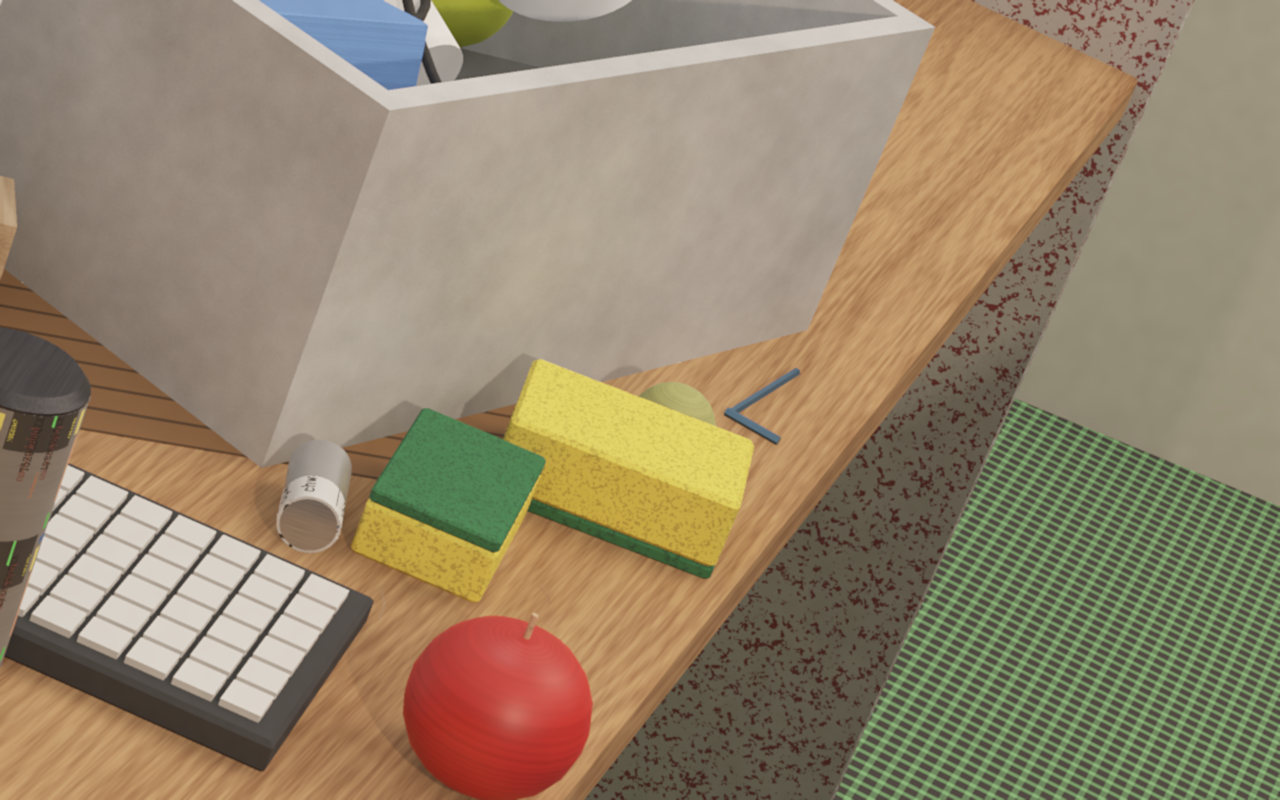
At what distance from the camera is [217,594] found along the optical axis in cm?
148.8

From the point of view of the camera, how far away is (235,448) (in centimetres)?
162.7

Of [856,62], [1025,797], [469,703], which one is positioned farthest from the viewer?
[1025,797]

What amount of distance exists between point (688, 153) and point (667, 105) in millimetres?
43

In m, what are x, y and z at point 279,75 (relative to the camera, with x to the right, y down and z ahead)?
(-0.145, -0.131, 1.580)

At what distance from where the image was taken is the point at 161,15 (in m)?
1.614

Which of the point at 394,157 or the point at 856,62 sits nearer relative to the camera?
the point at 394,157

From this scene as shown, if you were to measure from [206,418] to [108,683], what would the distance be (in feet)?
0.763

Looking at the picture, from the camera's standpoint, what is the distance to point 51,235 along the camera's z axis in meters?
1.673

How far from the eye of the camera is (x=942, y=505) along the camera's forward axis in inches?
101.69

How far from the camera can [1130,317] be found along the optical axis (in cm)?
429.3

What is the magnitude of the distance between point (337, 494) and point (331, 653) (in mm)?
106

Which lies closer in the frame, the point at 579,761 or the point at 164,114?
the point at 579,761

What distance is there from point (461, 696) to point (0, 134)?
39.9cm

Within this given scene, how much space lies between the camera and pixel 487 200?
164.1 cm

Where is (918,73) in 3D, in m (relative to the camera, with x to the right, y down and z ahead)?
(0.164, -0.193, 2.313)

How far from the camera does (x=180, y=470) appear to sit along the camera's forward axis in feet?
5.235
